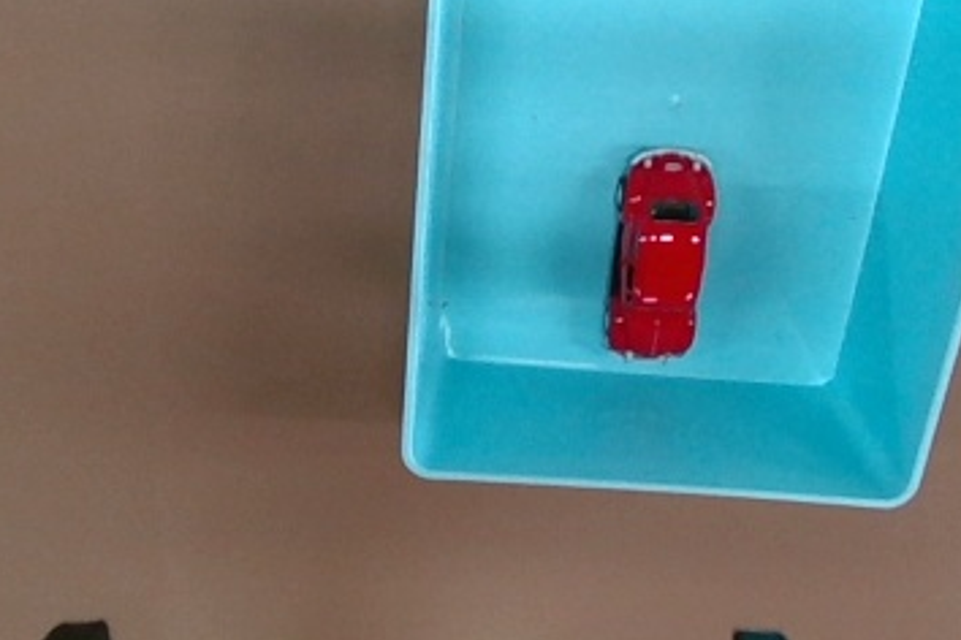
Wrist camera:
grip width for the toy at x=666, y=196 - 4 centimetres
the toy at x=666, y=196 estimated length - 10 centimetres
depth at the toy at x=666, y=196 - 51 centimetres
